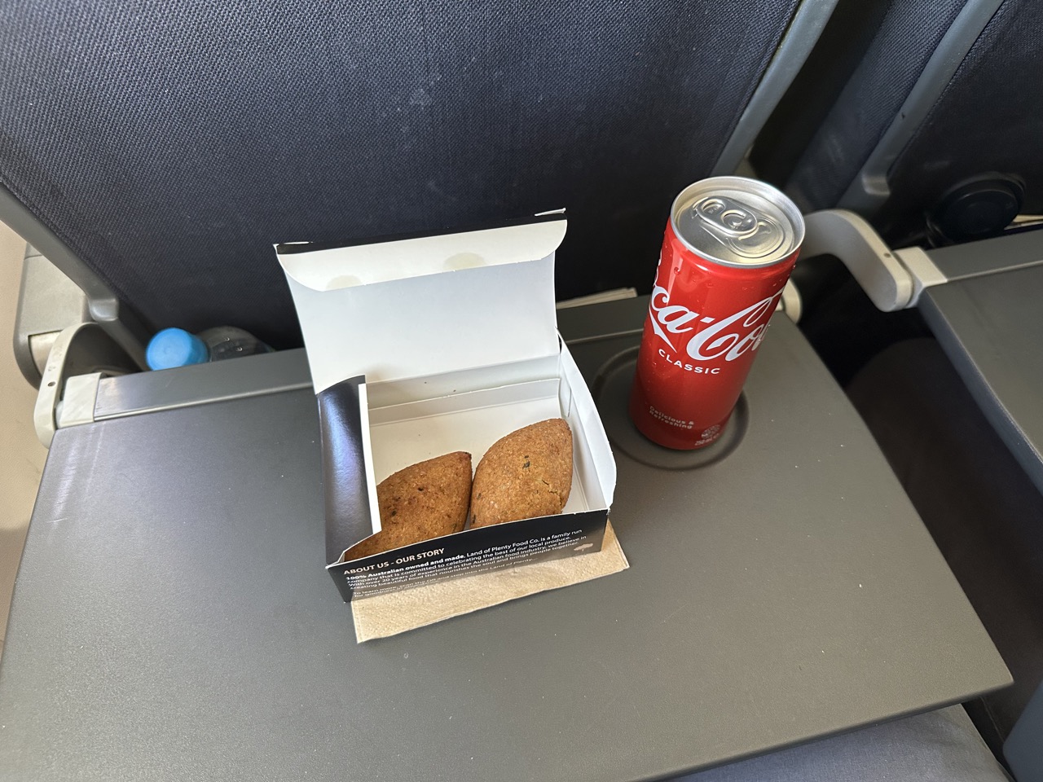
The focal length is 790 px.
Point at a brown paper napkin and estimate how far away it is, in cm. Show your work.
Pixel: (479, 591)
Edges: (356, 622), (625, 555)
Size in the image = sqrt((625 - 356)^2 + (622 - 555)^2) = 277 px
Actual size: about 12.7 cm
Distance from the camera = focal length * actual size / size in the image = 790 * 12.7 / 277 = 36.2 cm
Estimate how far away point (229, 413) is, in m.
0.422
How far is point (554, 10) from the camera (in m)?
0.357
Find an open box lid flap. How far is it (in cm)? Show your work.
Pixel: (427, 302)
Edges: (300, 317), (552, 286)
Size in the image = sqrt((552 - 300)^2 + (317 - 286)^2) = 254 px
Actual size: about 11.7 cm
Distance from the camera = focal length * actual size / size in the image = 790 * 11.7 / 254 = 36.4 cm
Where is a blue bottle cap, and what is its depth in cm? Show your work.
Pixel: (174, 349)
Edges: (145, 352), (205, 347)
Size in the image = sqrt((205 - 145)^2 + (352 - 347)^2) = 60 px
Actual size: about 3.5 cm
Distance from the camera = focal length * actual size / size in the image = 790 * 3.5 / 60 = 46.1 cm
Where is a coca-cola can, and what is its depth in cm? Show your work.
Pixel: (711, 305)
Edges: (666, 445), (753, 181)
Size in the image = sqrt((753 - 666)^2 + (445 - 181)^2) = 278 px
Actual size: about 11.9 cm
Distance from the camera = focal length * actual size / size in the image = 790 * 11.9 / 278 = 33.8 cm
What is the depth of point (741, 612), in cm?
36.6
